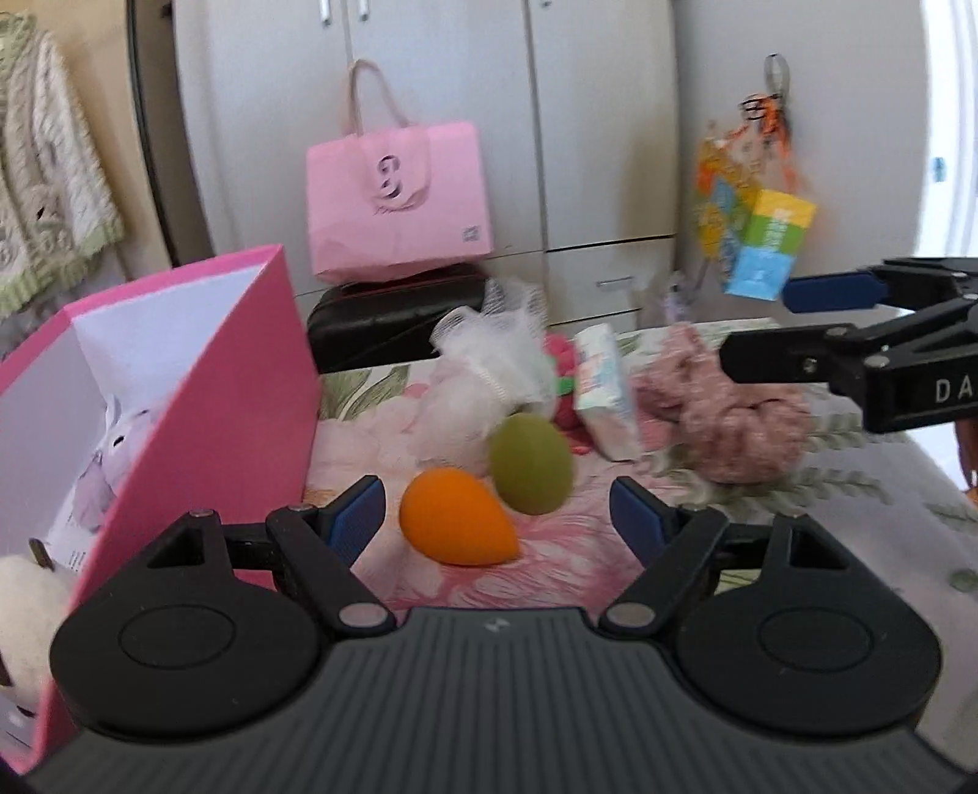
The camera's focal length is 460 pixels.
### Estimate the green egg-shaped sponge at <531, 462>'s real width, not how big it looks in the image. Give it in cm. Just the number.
3.9

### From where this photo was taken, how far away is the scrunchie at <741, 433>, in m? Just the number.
0.206

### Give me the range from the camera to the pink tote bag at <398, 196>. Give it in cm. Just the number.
74.1

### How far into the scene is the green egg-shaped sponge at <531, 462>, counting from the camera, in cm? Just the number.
20.1

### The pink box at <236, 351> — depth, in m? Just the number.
0.170

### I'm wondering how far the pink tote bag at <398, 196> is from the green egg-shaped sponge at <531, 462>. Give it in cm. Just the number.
66.9

